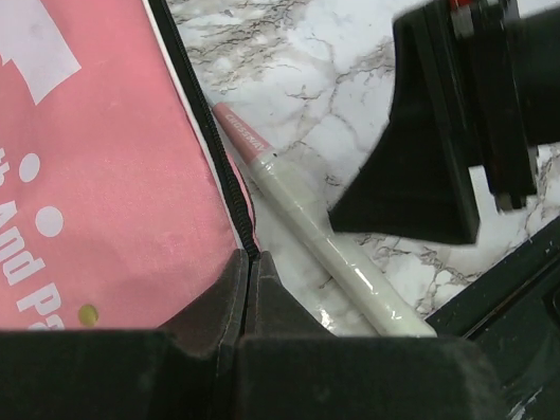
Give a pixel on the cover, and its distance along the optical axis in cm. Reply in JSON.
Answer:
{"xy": [56, 141], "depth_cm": 17.0}

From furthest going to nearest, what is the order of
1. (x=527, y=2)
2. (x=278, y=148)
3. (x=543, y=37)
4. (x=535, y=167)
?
(x=527, y=2)
(x=278, y=148)
(x=535, y=167)
(x=543, y=37)

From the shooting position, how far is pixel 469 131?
16.4 cm

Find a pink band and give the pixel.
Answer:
[244,137]

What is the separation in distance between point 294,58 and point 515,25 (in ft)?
0.63

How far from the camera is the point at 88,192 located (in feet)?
0.55

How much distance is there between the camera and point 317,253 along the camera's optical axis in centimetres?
26.5

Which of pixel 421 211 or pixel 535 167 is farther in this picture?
pixel 421 211

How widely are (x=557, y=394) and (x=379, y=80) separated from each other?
0.965 feet

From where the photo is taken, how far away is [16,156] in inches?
6.81

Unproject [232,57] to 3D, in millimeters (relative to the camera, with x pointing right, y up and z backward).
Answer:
(-35, 113, -306)

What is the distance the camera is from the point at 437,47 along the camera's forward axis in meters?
0.15

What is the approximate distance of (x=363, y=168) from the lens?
0.20 m

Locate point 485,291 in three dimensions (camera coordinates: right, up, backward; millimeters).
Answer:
(168, -67, -341)

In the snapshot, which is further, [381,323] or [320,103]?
[320,103]

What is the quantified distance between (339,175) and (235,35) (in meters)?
0.13

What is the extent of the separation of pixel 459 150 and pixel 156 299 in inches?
5.30

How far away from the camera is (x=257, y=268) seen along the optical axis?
0.413 feet

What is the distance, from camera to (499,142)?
0.16 meters
